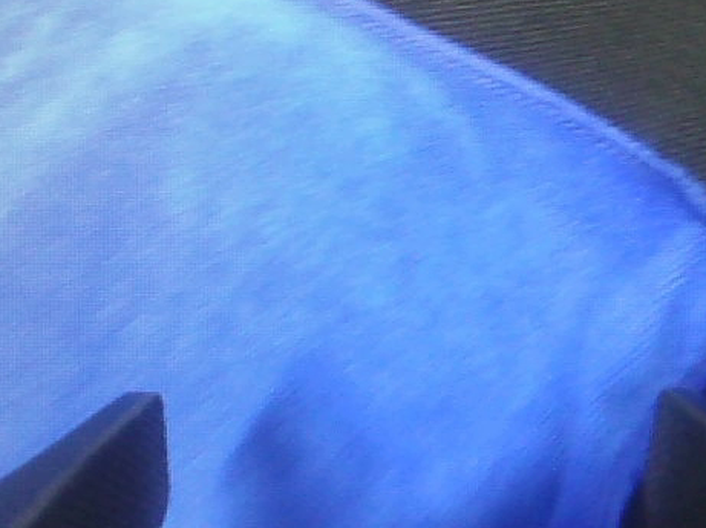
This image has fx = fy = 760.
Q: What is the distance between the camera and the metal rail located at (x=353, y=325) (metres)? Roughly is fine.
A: no metal rail visible
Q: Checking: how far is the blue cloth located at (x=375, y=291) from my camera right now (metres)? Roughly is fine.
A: 0.15 metres
